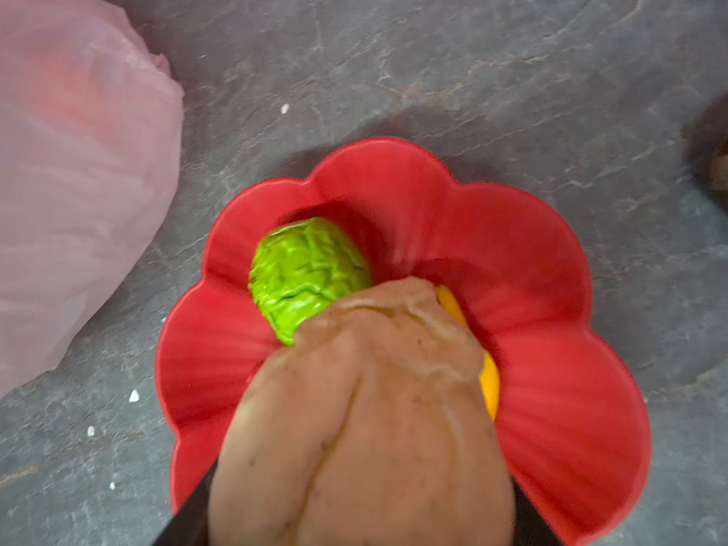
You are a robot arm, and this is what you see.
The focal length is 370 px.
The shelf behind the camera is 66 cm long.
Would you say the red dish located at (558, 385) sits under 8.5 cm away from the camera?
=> no
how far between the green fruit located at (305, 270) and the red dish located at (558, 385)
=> It's about 14.0 cm.
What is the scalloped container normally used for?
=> Holding or serving food
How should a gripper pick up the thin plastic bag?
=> Pinch it gently and lift slowly so the thin plastic doesn't tear.
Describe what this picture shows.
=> A lumpy beige object is close to the camera above a red flower-shaped bowl holding a wrinkled green item and something yellow, on a grey surface with a pinkish plastic bag to the left.
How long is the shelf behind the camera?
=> 66 cm
